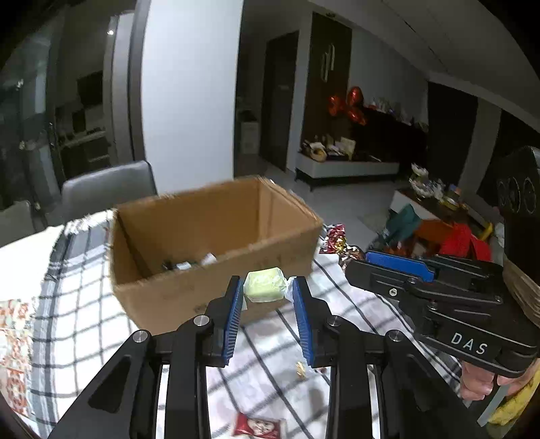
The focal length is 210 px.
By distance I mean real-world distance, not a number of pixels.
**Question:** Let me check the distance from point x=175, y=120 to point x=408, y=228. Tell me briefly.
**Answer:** As the crow flies, point x=175, y=120 to point x=408, y=228 is 130.0 centimetres.

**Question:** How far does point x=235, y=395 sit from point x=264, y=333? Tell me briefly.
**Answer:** From point x=264, y=333 to point x=235, y=395 it is 10.1 centimetres.

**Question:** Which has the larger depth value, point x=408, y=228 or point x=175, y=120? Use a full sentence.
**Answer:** In terms of distance to the camera, between point x=408, y=228 and point x=175, y=120 the larger belongs to point x=175, y=120.

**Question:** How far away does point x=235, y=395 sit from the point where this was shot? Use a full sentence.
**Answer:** Seen from the camera, point x=235, y=395 lies at a depth of 19.2 centimetres.

